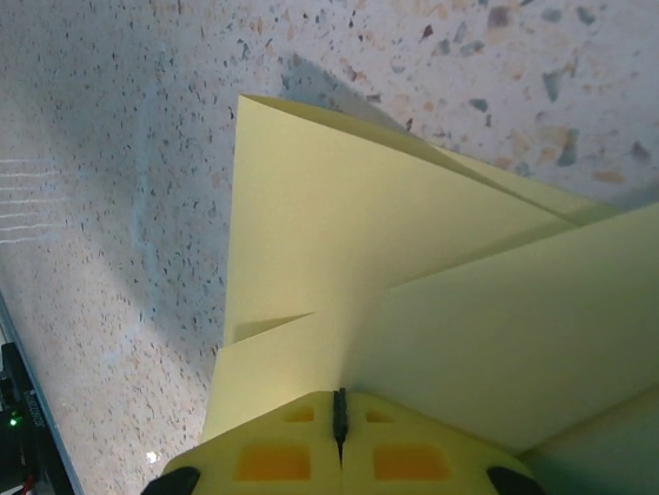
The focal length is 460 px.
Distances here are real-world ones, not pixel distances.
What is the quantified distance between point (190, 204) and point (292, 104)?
2.27 inches

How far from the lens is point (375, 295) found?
8.3 centimetres

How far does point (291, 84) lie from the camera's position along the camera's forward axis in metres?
0.097

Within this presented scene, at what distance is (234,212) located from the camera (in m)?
0.111

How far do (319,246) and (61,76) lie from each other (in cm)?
19.5

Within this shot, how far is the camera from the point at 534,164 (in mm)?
62

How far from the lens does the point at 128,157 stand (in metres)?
0.168

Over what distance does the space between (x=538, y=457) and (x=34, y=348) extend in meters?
0.410

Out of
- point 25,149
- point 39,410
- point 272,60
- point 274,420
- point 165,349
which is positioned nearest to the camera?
point 274,420

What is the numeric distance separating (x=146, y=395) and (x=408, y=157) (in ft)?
0.533

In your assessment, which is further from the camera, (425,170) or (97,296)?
(97,296)

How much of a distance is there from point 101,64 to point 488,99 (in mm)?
164

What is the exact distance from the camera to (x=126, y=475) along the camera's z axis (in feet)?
0.745

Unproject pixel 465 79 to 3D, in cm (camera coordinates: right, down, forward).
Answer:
(2.0, -2.5, 6.8)

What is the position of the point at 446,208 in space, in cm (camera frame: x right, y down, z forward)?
(1.8, -0.6, 7.1)

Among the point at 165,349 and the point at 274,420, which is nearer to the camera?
the point at 274,420

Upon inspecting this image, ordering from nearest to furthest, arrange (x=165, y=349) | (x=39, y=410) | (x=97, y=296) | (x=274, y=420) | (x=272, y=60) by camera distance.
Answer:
1. (x=274, y=420)
2. (x=272, y=60)
3. (x=165, y=349)
4. (x=97, y=296)
5. (x=39, y=410)

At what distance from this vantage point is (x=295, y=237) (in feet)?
0.313

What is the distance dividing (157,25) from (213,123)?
44mm

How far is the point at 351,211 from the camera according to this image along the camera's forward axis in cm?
8.3

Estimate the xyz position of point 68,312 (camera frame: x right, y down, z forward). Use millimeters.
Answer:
(-152, 38, 269)

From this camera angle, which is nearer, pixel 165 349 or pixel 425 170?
pixel 425 170

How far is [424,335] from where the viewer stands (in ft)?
0.253
